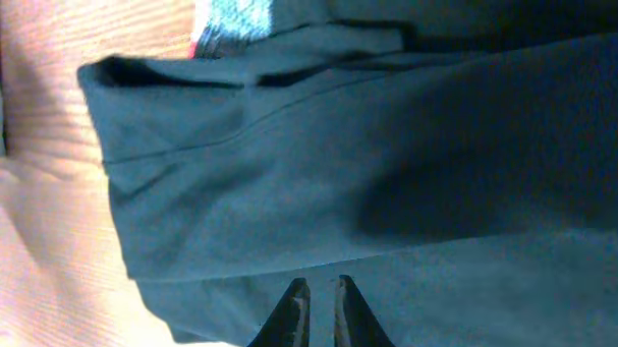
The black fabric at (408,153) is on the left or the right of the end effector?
Right

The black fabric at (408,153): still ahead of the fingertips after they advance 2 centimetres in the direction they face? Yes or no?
Yes

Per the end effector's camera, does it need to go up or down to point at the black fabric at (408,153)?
Up

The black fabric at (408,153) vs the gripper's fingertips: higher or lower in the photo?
Higher

